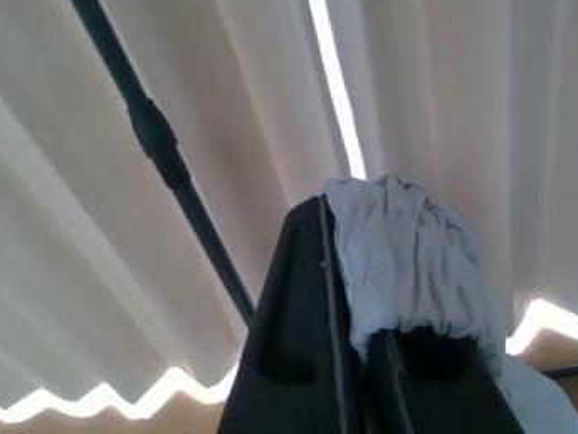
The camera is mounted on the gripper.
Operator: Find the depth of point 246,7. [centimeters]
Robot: 62.5
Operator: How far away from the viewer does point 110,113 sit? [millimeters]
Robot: 710
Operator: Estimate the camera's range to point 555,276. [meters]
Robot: 1.011
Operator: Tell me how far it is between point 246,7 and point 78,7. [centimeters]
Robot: 25.5
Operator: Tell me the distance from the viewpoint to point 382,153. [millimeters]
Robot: 759
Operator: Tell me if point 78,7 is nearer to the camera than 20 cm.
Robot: Nope.
